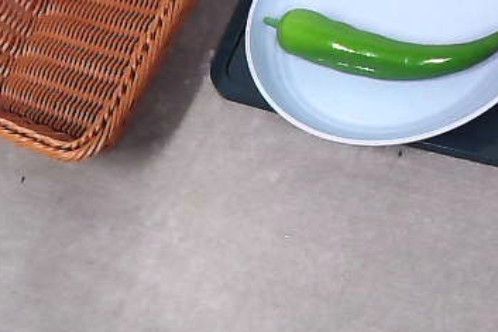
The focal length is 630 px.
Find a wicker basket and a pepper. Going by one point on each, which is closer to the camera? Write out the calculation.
Wicker basket: at (47, 72), depth ~ 54.8 cm
Pepper: at (347, 48), depth ~ 43.5 cm
Depths: 43.5 < 54.8
Answer: pepper
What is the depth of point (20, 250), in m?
0.514
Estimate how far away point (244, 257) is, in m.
0.450
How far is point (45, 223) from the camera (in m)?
0.514
